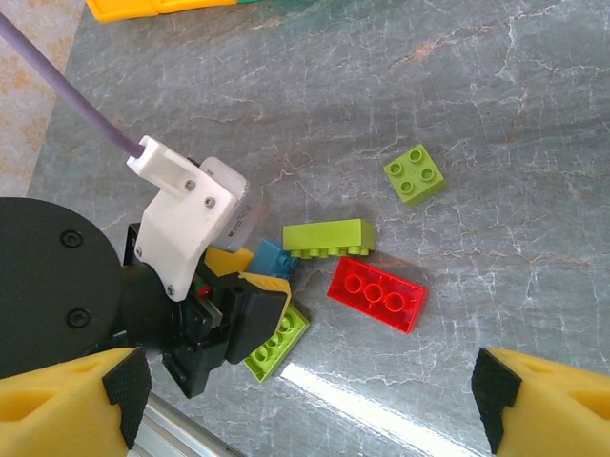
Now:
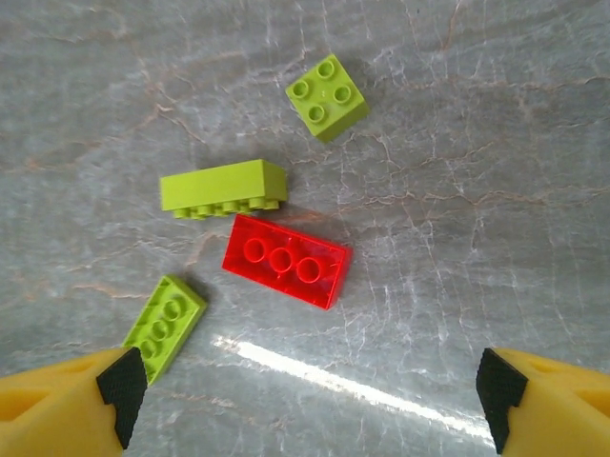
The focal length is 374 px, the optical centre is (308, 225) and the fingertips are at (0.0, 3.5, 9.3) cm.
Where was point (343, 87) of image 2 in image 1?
[428, 168]
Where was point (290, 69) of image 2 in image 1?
[386, 150]
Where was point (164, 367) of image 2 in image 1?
[272, 370]
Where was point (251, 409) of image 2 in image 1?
[337, 412]
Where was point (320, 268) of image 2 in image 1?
[403, 301]
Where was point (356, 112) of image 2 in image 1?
[437, 186]
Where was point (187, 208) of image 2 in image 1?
[301, 249]
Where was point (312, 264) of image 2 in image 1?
[396, 298]
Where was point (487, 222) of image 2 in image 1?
[540, 276]
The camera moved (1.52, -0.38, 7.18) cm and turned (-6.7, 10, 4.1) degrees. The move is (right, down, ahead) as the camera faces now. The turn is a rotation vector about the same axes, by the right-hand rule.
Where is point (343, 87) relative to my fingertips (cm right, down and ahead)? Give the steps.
Match in image 1: (428, 168)
Lens distortion: small
With the camera's turn undone = (428, 168) rotated by (6.7, -10, -4.1) degrees = (355, 119)
Parallax in y = 119 - 87 = 32 px
Pixels from centre = 119 - 225 = -106 px
Depth = (focal length * move down - pixels from centre * move ahead) / parallax = (374 * (-0.38) - (-106) * 7.18) / 32 = (-142.12 - (-761.08)) / 32 = 618.96 / 32 = 19.3 cm
Right of the camera = (x - centre x) * depth / focal length = (343 - 308) * 19.3 / 374 = 1.8 cm
Down from the camera = (y - centre y) * depth / focal length = (87 - 225) * 19.3 / 374 = -7.1 cm
From the fingertips = (right, down, depth) - fingertips = (1.8, -7.1, 19.3) - (0.0, 3.5, 9.3) = (1.8, -10.6, 10.0) cm
If I closed now, would that point be between the fingertips? no
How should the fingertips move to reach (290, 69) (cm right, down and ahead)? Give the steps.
Match in image 1: (386, 150)
Lens distortion: small
With the camera's turn undone = (386, 150) rotated by (6.7, -10, -4.1) degrees = (314, 102)
Parallax in y = 102 - 69 = 33 px
Pixels from centre = 102 - 225 = -123 px
Depth = (focal length * move down - pixels from centre * move ahead) / parallax = (374 * (-0.38) - (-123) * 7.18) / 33 = (-142.12 - (-883.14)) / 33 = 741.02 / 33 = 22.5 cm
Right of the camera = (x - centre x) * depth / focal length = (290 - 308) * 22.5 / 374 = -1.1 cm
Down from the camera = (y - centre y) * depth / focal length = (69 - 225) * 22.5 / 374 = -9.4 cm
From the fingertips = (right, down, depth) - fingertips = (-1.1, -9.4, 22.5) - (0.0, 3.5, 9.3) = (-1.1, -12.9, 13.2) cm
If I closed now, would that point be between the fingertips? no
